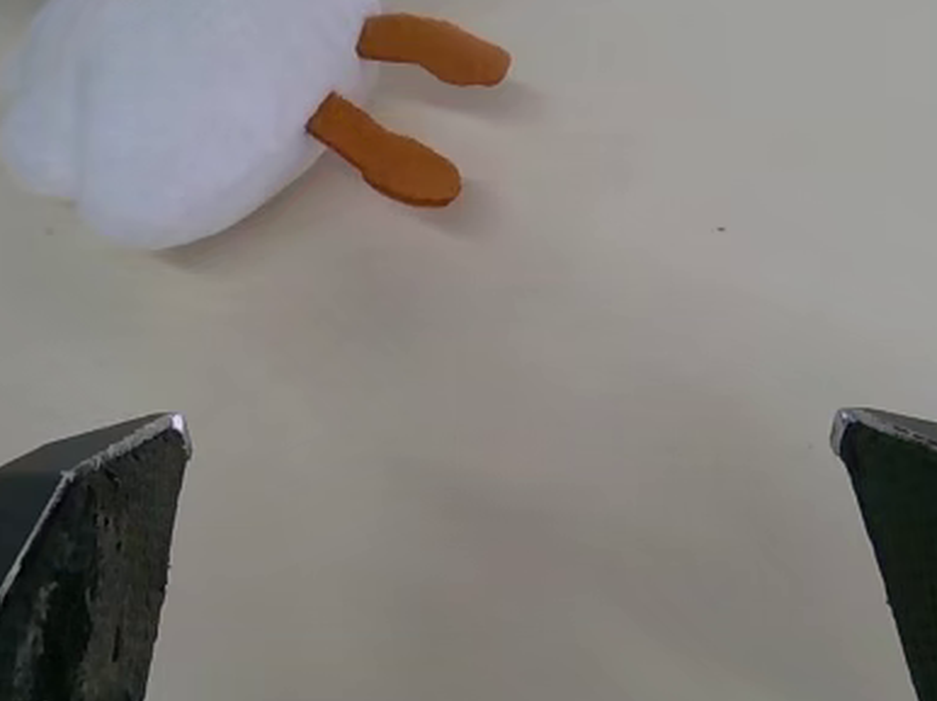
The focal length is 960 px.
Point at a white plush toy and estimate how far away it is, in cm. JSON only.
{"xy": [185, 76], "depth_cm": 19.0}
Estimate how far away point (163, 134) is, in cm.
18.8
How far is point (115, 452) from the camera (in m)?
0.082
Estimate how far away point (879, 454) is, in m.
0.094
